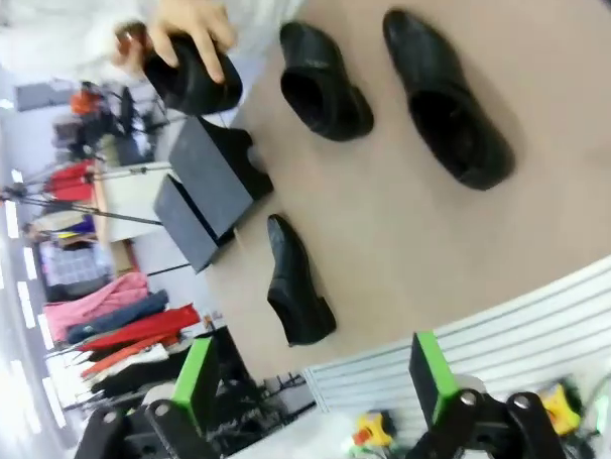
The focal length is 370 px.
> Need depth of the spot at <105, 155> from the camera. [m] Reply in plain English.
The range from the camera to the spot at <105, 155> is 3.911 m.
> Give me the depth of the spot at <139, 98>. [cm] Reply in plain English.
The spot at <139, 98> sits 427.2 cm from the camera.
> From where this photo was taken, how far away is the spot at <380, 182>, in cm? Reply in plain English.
Seen from the camera, the spot at <380, 182> lies at a depth of 55.1 cm.
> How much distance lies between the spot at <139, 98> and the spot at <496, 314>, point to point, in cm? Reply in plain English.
Measured in 3D, the distance from the spot at <139, 98> to the spot at <496, 314> is 485.5 cm.
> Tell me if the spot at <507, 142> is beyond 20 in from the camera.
nope
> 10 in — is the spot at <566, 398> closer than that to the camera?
nope
